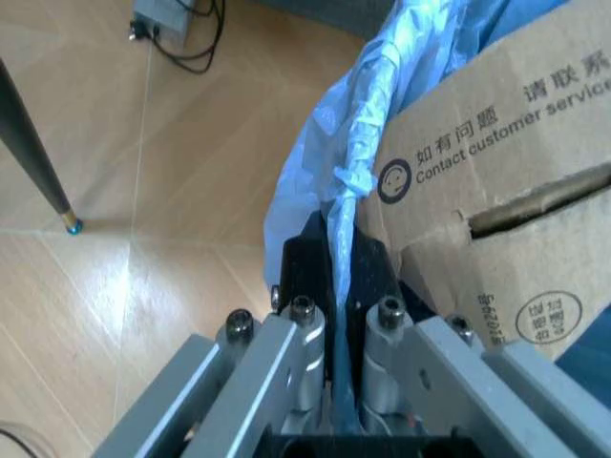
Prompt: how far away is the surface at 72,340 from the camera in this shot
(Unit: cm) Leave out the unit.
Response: 69.8

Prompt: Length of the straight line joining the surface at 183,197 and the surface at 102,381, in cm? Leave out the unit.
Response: 37.3

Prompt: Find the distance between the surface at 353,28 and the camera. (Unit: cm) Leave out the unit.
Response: 106.0

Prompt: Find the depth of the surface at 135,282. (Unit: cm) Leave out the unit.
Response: 75.7

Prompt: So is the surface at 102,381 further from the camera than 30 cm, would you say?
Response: yep

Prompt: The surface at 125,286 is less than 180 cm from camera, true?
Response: yep

